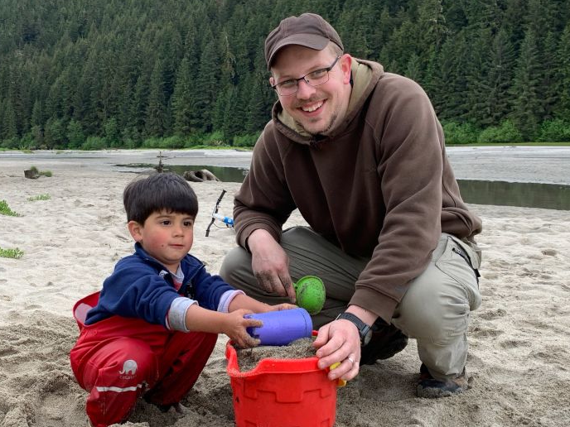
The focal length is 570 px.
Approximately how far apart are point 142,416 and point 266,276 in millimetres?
907

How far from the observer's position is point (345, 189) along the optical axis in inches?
115

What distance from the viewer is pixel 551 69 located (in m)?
52.3

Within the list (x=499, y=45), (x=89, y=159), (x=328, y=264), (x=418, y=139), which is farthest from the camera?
(x=499, y=45)

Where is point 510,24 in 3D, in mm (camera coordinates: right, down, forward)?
(23324, -19577, 59421)

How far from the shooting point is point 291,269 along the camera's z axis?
3364 mm

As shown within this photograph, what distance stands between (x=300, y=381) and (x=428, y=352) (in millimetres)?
975

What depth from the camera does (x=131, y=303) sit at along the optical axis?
2.37 meters

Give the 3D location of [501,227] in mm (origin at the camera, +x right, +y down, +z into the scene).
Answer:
(2969, 198, 7879)

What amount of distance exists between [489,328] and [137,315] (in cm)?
243

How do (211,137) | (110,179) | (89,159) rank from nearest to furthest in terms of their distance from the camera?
(110,179)
(89,159)
(211,137)

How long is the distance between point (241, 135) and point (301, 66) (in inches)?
2615

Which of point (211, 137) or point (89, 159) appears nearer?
point (89, 159)

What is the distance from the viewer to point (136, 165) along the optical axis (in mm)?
31872

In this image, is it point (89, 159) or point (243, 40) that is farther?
point (243, 40)

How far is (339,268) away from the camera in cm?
329

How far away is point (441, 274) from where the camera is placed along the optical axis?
263cm

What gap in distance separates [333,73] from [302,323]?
47.7 inches

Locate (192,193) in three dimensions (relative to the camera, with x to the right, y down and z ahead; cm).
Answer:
(-43, -9, 263)

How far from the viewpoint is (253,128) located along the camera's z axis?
66.5m

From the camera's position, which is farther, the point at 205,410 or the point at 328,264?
the point at 328,264

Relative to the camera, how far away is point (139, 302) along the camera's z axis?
235 cm

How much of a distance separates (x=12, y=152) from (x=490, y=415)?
72099 mm
